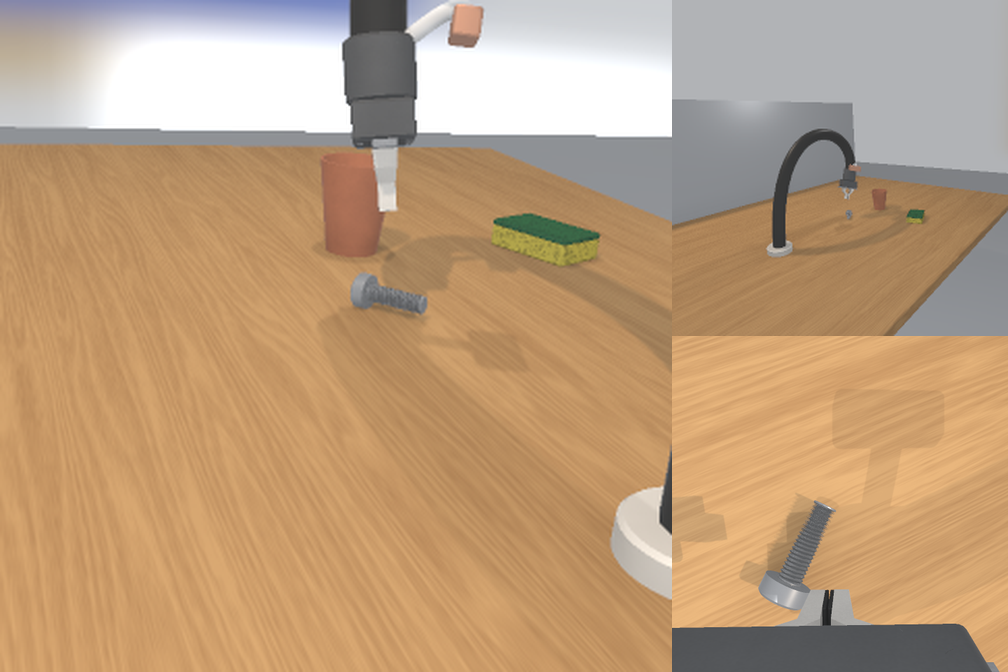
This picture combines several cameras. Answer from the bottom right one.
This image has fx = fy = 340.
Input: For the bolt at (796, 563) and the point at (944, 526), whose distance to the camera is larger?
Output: point at (944, 526)
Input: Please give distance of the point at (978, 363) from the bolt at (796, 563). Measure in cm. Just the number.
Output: 19.6
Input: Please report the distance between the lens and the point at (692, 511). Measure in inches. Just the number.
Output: 8.3
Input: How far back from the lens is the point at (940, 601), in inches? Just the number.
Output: 9.9
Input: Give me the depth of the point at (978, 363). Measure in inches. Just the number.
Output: 9.8
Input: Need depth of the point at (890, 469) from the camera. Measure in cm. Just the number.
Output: 23.8
